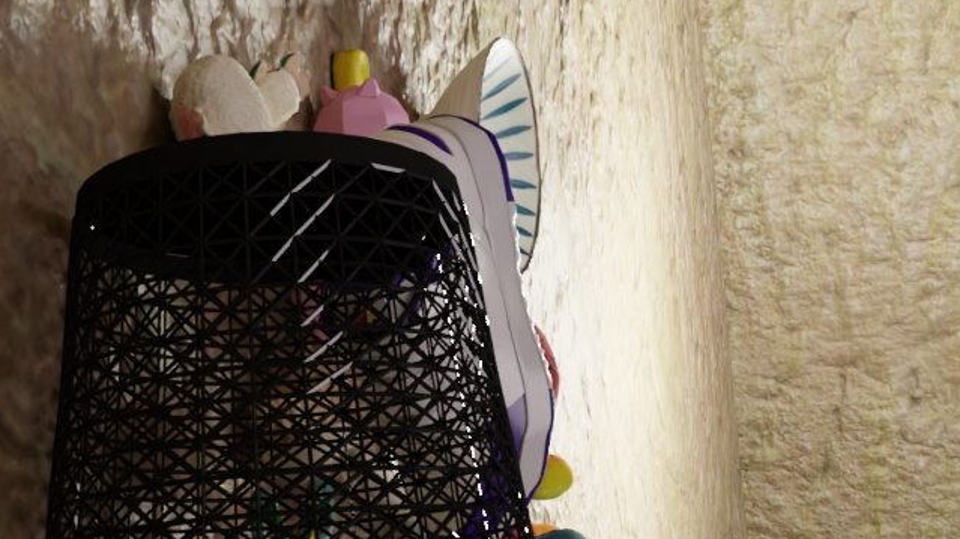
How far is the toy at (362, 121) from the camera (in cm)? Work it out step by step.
Edges: (384, 92), (306, 344)
Physical size: about 15.8 cm
Size in pixels = sqrt((384 - 306)^2 + (344 - 92)^2) = 264 px
Focal length: about 1380 px
Distance = focal length * physical size / size in pixels = 1380 * 15.8 / 264 = 82.6 cm
